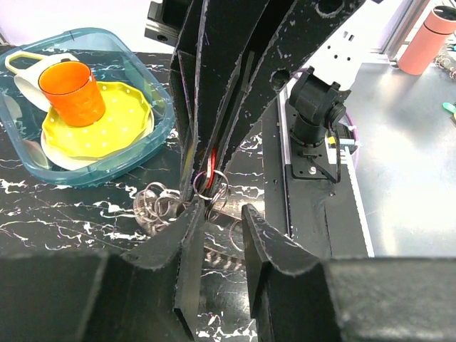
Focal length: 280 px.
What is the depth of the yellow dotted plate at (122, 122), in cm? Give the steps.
True size ≈ 18.7 cm
Edges: (53, 147), (143, 96)
Apparent size = √((143 - 53)² + (147 - 96)²) = 103 px
Depth = focal length · true size / apparent size = 280 · 18.7 / 103 = 50.8 cm
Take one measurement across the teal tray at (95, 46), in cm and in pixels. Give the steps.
True size ≈ 25.3 cm
Edges: (10, 139), (149, 72)
Apparent size = √((149 - 10)² + (139 - 72)²) = 154 px
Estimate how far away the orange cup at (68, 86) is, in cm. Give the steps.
True size ≈ 11.6 cm
Edges: (58, 63), (86, 125)
Apparent size = √((86 - 58)² + (125 - 63)²) = 68 px
Depth = focal length · true size / apparent size = 280 · 11.6 / 68 = 47.8 cm
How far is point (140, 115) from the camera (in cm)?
54.4
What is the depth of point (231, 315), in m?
0.39
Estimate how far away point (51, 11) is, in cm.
65.5
